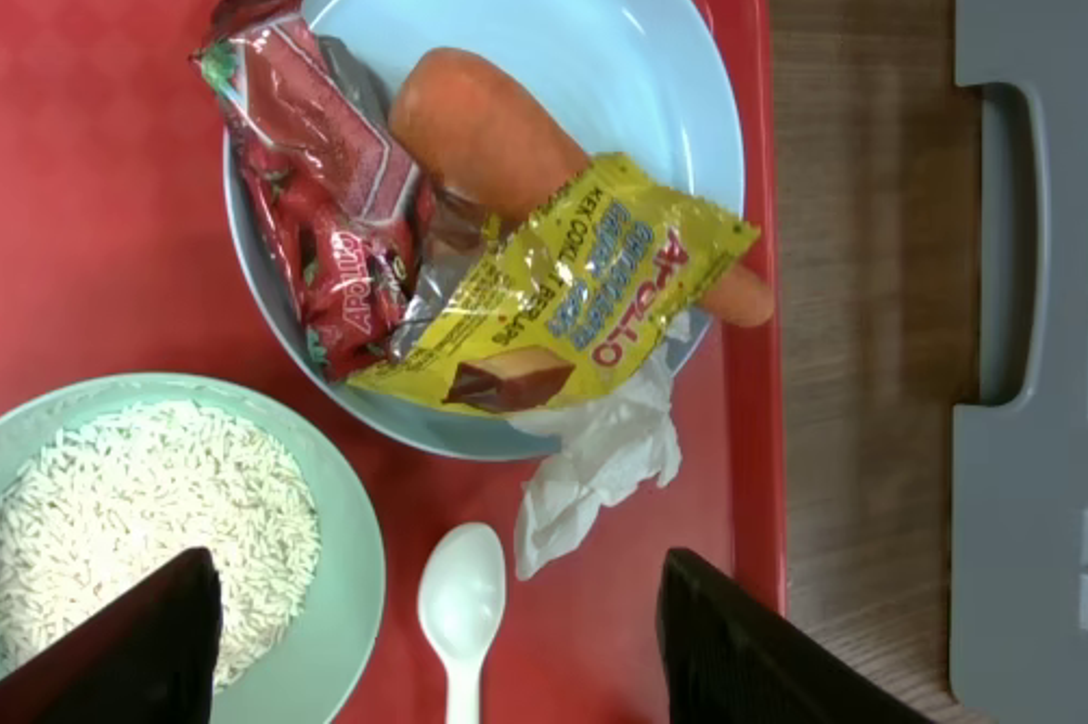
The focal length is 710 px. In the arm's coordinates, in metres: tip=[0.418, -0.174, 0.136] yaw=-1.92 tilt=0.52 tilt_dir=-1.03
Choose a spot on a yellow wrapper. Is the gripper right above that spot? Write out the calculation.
Yellow wrapper: at (547, 330)
Where the gripper would land: (315, 437)
Error right in the image ~ 0.052 m
Error up in the image ~ 0.031 m
Image right, in the arm's axes = (cos(yaw), sin(yaw)) = (cos(-1.92), sin(-1.92)) = (-0.342, -0.940)
Image up, in the arm's axes = (-sin(yaw), cos(yaw)) = (0.940, -0.342)
Move = error right * image right + error up * image up = 0.052 * (-0.342, -0.940) + 0.031 * (0.940, -0.342) = (0.011, -0.059) m
Target = tip + move = (0.418, -0.174) + (0.011, -0.059) = (0.429, -0.233) m
Length of the move = sqrt(0.011**2 + (-0.059)**2) = 0.060 m
Lined up (within 0.02 m)? 0.060 >= 0.02, so no
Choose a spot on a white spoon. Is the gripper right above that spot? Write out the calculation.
White spoon: at (467, 569)
Where the gripper would land: (315, 437)
Error right in the image ~ 0.058 m
Error up in the image ~ -0.057 m
Image right, in the arm's axes = (cos(yaw), sin(yaw)) = (cos(-1.92), sin(-1.92)) = (-0.342, -0.940)
Image up, in the arm's axes = (-sin(yaw), cos(yaw)) = (0.940, -0.342)
Move = error right * image right + error up * image up = 0.058 * (-0.342, -0.940) + (-0.057) * (0.940, -0.342) = (-0.073, -0.035) m
Target = tip + move = (0.418, -0.174) + (-0.073, -0.035) = (0.345, -0.209) m
Length of the move = sqrt((-0.073)**2 + (-0.035)**2) = 0.081 m
Lined up (within 0.02 m)? 0.081 >= 0.02, so no
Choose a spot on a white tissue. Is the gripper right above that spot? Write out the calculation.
White tissue: at (620, 449)
Where the gripper would land: (315, 437)
Error right in the image ~ 0.090 m
Error up in the image ~ -0.007 m
Image right, in the arm's axes = (cos(yaw), sin(yaw)) = (cos(-1.92), sin(-1.92)) = (-0.342, -0.940)
Image up, in the arm's axes = (-sin(yaw), cos(yaw)) = (0.940, -0.342)
Move = error right * image right + error up * image up = 0.090 * (-0.342, -0.940) + (-0.007) * (0.940, -0.342) = (-0.037, -0.082) m
Target = tip + move = (0.418, -0.174) + (-0.037, -0.082) = (0.381, -0.256) m
Length of the move = sqrt((-0.037)**2 + (-0.082)**2) = 0.090 m
Lined up (within 0.02 m)? 0.090 >= 0.02, so no
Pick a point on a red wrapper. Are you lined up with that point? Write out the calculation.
Red wrapper: at (330, 174)
Where the gripper would land: (315, 437)
Error right in the image ~ 0.005 m
Error up in the image ~ 0.071 m
Image right, in the arm's axes = (cos(yaw), sin(yaw)) = (cos(-1.92), sin(-1.92)) = (-0.342, -0.940)
Image up, in the arm's axes = (-sin(yaw), cos(yaw)) = (0.940, -0.342)
Move = error right * image right + error up * image up = 0.005 * (-0.342, -0.940) + 0.071 * (0.940, -0.342) = (0.065, -0.029) m
Target = tip + move = (0.418, -0.174) + (0.065, -0.029) = (0.483, -0.203) m
Length of the move = sqrt(0.065**2 + (-0.029)**2) = 0.071 m
Lined up (within 0.02 m)? 0.071 >= 0.02, so no
